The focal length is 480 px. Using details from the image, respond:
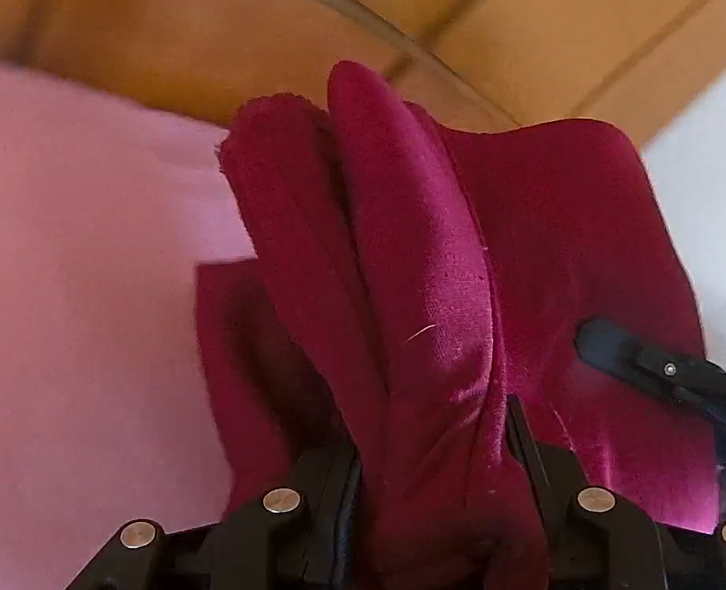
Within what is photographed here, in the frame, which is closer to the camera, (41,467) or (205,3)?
(41,467)

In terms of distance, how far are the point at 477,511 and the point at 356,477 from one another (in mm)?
26

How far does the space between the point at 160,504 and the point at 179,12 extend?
1.265 feet

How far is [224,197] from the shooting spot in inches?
14.36

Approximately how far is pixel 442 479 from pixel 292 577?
3.5 centimetres

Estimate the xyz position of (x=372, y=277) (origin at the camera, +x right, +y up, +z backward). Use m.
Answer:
(0.002, 0.004, -0.108)

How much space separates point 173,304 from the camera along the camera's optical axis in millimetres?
253

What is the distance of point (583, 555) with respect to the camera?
0.216 ft

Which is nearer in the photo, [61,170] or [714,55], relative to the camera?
[61,170]

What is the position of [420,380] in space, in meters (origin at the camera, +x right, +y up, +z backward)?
(0.011, -0.017, -0.097)

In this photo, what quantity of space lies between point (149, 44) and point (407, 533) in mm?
441

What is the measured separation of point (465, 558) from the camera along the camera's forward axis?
3.17 inches

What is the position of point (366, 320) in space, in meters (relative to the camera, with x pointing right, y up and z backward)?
(0.001, -0.006, -0.108)

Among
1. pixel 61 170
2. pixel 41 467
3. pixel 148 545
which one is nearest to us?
pixel 148 545

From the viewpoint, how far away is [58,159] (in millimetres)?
262

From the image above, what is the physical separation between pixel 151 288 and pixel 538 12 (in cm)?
56.1

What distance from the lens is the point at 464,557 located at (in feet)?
0.26

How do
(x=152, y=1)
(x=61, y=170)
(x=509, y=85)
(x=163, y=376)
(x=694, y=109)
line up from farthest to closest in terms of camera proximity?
(x=694, y=109) > (x=509, y=85) > (x=152, y=1) > (x=61, y=170) > (x=163, y=376)

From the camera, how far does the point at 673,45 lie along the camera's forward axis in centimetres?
65.8

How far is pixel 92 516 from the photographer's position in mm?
150

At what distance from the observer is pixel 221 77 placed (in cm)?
43.3

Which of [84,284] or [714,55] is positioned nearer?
[84,284]

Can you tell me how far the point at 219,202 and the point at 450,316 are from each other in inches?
11.67
